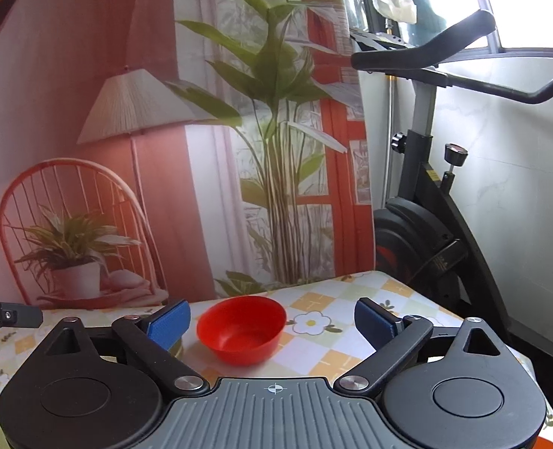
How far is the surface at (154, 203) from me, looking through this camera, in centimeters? 53 centimeters
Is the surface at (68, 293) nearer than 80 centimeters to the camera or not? yep
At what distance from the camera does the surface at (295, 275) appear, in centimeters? 64 centimeters
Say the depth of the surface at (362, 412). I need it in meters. 0.05 meters
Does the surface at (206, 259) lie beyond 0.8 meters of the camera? nope
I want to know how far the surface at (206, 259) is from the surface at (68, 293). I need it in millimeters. 368 millimeters
